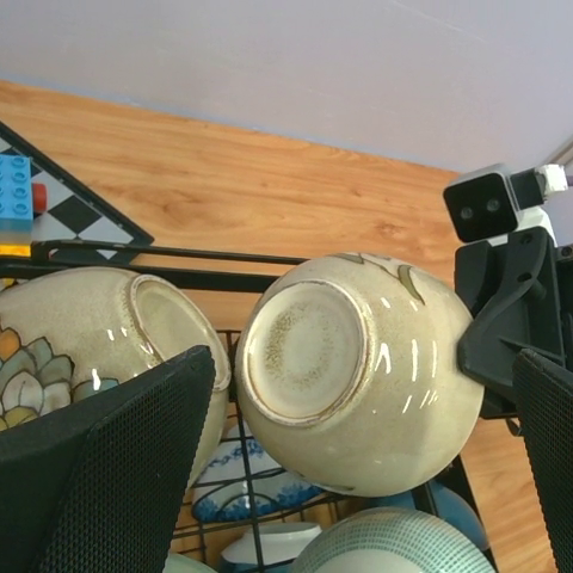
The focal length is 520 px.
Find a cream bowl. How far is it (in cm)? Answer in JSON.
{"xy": [358, 396], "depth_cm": 19.1}
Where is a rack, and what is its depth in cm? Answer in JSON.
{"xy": [199, 537], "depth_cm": 42.0}
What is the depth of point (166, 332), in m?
0.20
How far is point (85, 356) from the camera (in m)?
0.17
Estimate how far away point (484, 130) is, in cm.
87.0
